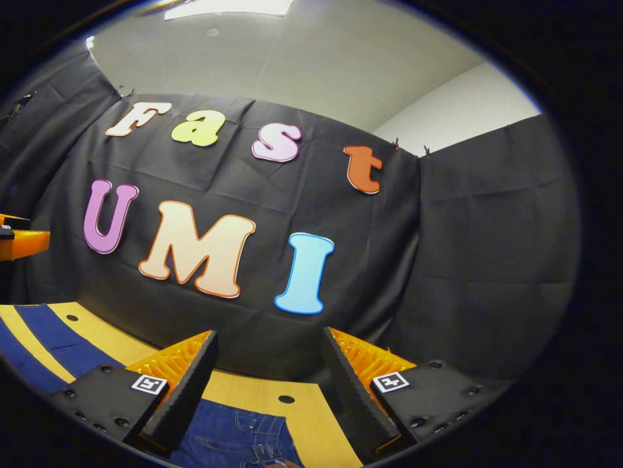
- Does the gap between the lens and the spot at pixel 134,172 exceed 20 cm? True or false?
- true
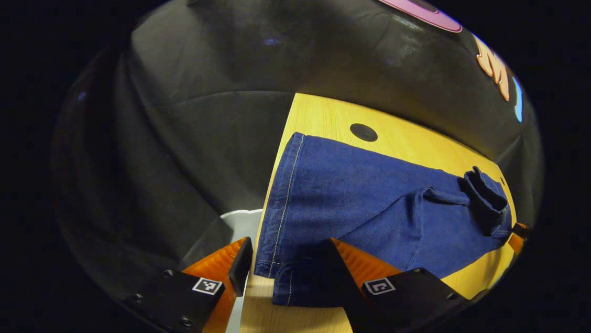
- Does the gap between the lens and the spot at pixel 206,111 exceed 50 cm? True or false?
- false
